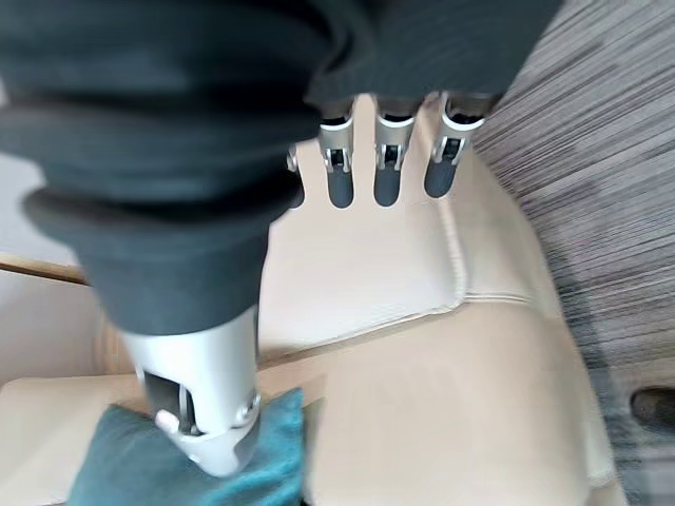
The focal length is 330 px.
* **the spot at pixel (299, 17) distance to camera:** 1.8 in
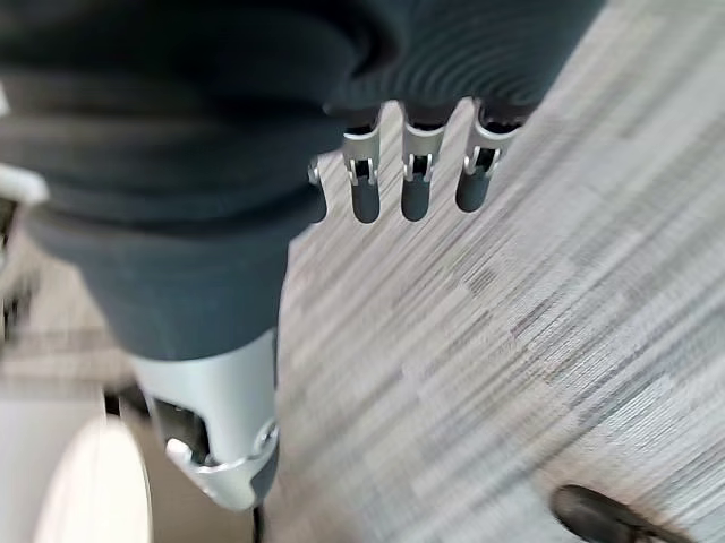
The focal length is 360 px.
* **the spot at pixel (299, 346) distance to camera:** 34.8 in
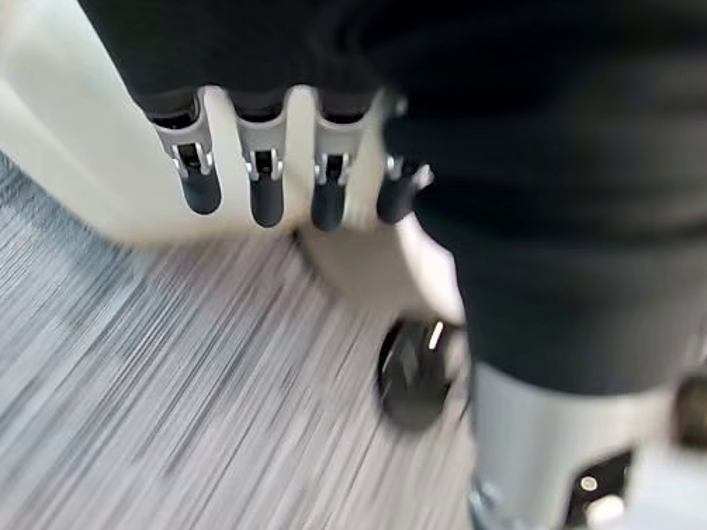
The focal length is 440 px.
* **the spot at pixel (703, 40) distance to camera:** 1.9 in
